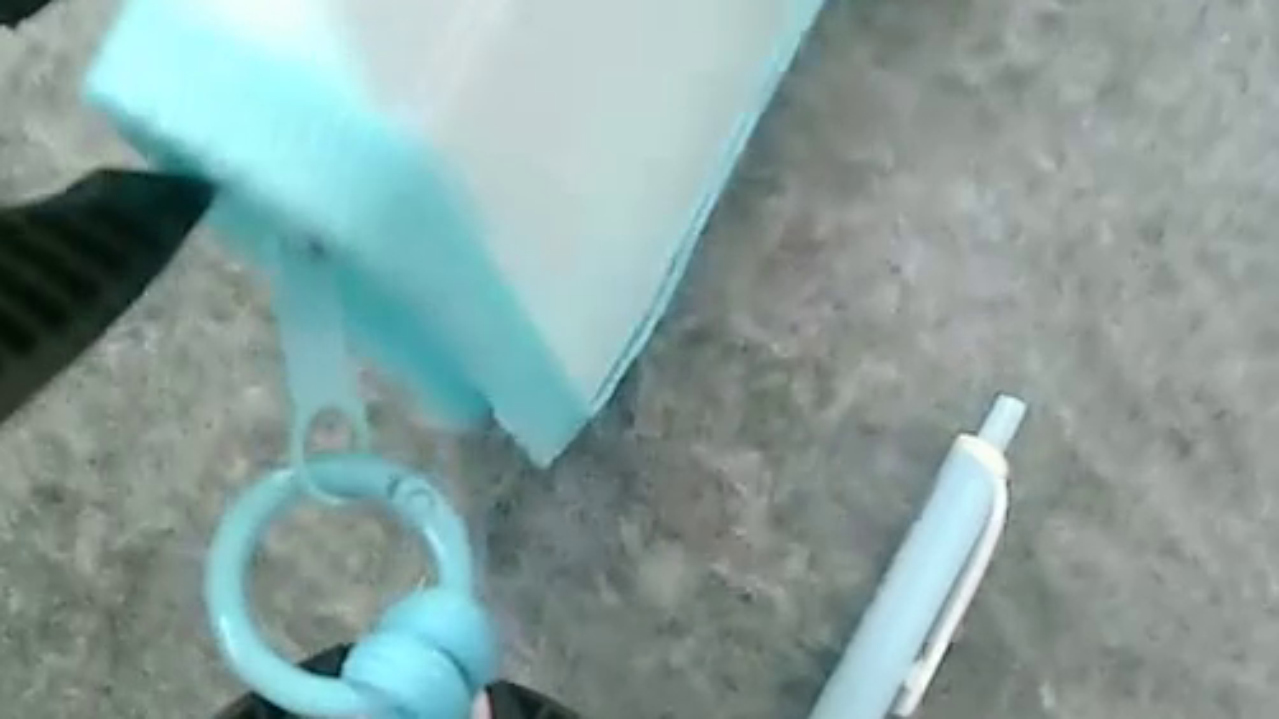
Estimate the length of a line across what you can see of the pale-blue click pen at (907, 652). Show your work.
Actual size ≈ 1.6 cm
Endpoints: (857, 626), (936, 668)
Apparent size = √((936 − 857)² + (668 − 626)²) = 89 px
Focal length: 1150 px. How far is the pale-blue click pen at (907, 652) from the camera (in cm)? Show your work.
Depth = focal length × actual size ÷ apparent size = 1150 × 1.6 ÷ 89 = 20.7 cm
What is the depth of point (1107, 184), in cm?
21.1
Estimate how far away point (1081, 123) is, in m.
0.211
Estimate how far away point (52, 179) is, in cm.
19.2
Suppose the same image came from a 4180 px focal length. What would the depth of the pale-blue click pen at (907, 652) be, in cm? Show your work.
Depth = focal length × actual size ÷ apparent size = 4180 × 1.6 ÷ 89 = 75.1 cm
